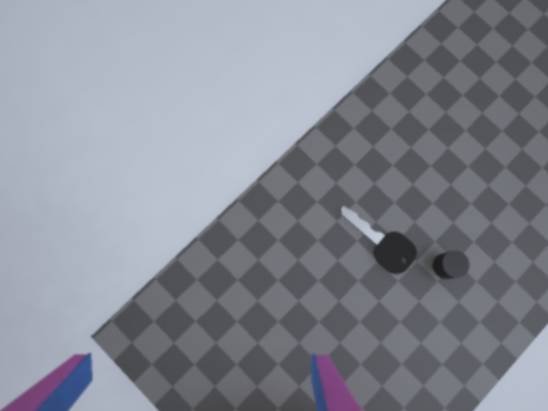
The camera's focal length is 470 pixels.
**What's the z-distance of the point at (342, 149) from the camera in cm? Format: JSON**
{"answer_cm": 32.5}

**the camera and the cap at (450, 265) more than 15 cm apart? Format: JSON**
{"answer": true}

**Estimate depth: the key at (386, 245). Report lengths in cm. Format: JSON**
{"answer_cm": 31.0}

